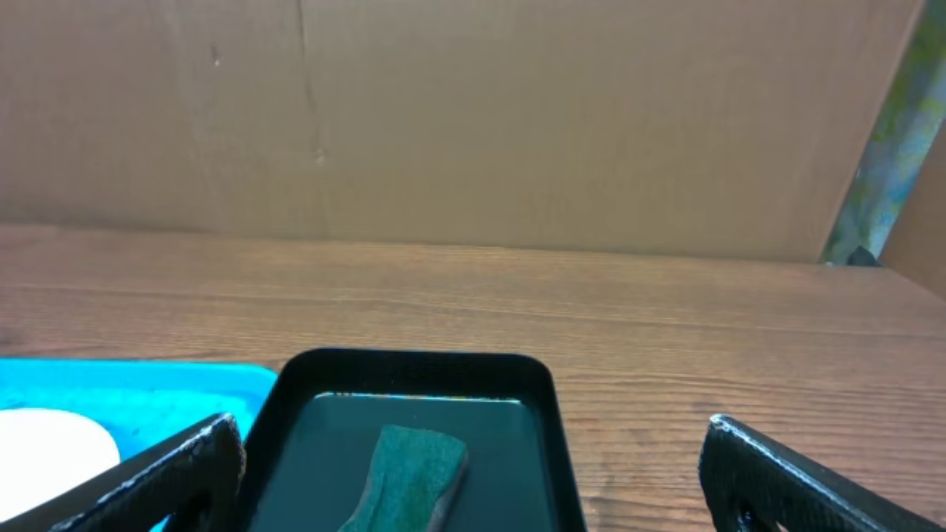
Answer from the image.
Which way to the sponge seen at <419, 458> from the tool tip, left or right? left
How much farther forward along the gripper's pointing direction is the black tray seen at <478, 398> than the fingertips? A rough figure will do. roughly 22 cm
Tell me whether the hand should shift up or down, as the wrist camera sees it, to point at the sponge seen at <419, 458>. down
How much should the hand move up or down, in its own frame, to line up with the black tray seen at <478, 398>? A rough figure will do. 17 cm down
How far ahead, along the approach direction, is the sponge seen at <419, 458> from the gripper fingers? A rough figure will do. roughly 14 cm
